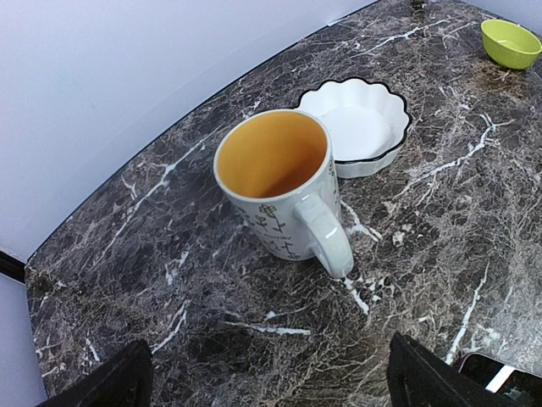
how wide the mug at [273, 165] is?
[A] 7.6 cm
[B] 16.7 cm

[A] 7.6 cm

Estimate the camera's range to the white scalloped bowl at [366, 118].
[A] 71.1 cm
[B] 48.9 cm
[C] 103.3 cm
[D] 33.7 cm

[D] 33.7 cm

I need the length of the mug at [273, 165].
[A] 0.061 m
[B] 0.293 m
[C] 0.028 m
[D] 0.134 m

[D] 0.134 m

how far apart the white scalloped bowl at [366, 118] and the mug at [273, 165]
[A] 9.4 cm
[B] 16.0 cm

[B] 16.0 cm

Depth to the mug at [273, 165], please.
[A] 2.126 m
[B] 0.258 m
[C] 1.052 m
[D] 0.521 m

[B] 0.258 m

